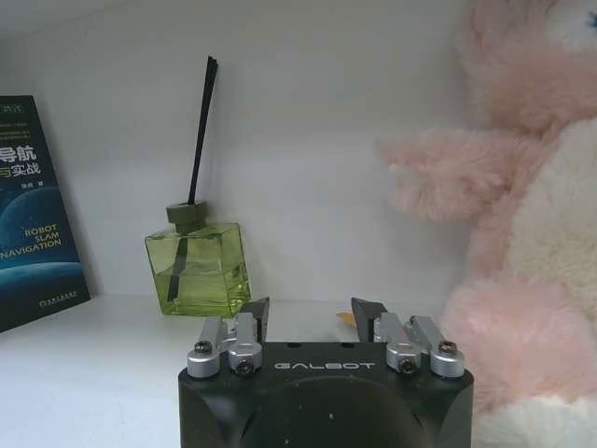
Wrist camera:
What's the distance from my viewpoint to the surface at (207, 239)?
33.5 centimeters
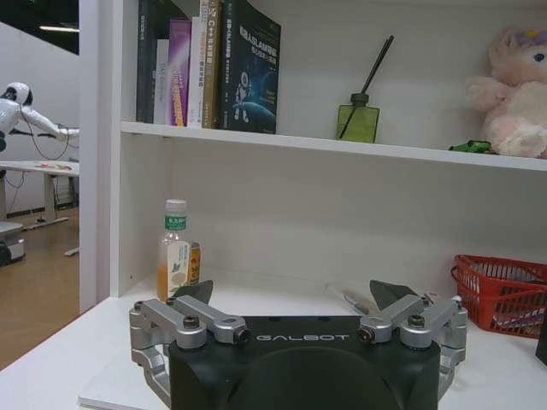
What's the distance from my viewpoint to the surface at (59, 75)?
431.0 centimeters
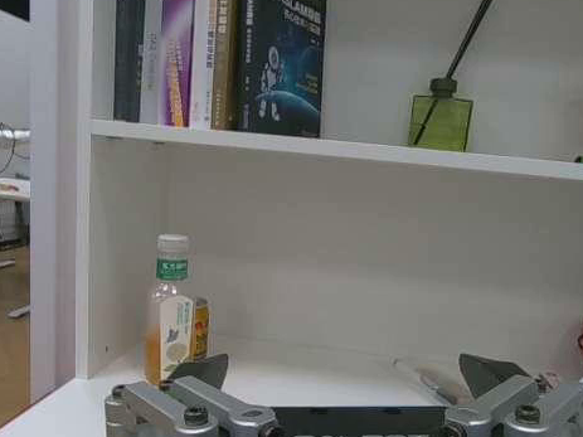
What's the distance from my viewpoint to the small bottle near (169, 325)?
63.5 centimeters
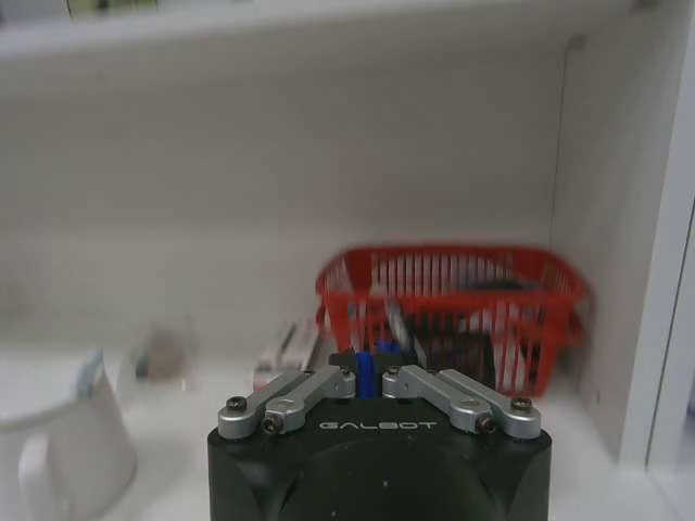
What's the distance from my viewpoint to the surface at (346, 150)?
50.7 centimeters
